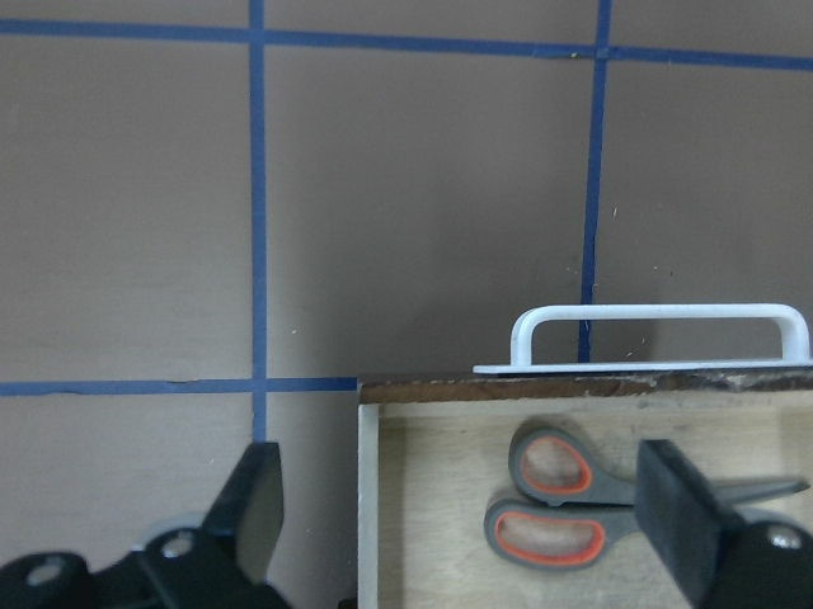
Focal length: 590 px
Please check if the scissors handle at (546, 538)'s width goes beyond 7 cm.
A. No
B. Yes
A.
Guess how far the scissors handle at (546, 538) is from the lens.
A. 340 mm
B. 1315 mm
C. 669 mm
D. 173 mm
A.
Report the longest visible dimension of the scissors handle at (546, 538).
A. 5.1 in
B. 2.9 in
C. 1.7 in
B.
